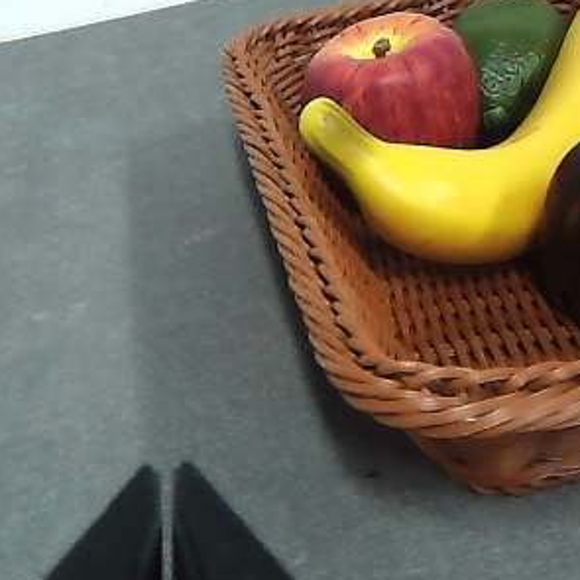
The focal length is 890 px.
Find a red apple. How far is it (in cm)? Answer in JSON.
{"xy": [400, 69], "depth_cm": 33.2}
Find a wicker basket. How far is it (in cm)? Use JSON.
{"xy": [488, 423], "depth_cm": 20.5}
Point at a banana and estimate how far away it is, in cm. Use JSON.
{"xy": [449, 205], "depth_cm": 29.5}
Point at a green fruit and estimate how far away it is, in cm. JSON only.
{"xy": [510, 30], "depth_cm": 37.4}
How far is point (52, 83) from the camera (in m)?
0.621
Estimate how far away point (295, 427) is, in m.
0.294
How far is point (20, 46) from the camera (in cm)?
70.7
